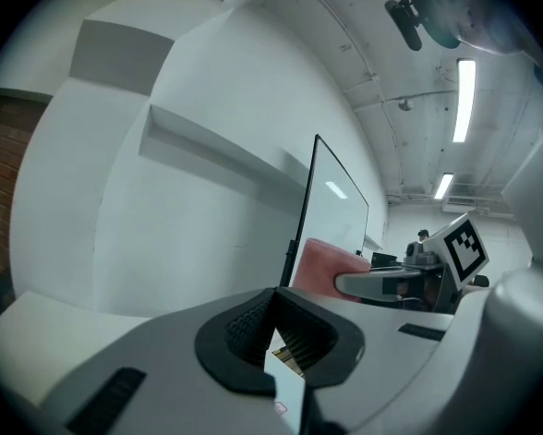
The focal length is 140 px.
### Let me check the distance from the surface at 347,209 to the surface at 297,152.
~55.5 cm

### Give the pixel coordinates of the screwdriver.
Screwdriver not visible

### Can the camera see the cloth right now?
Yes

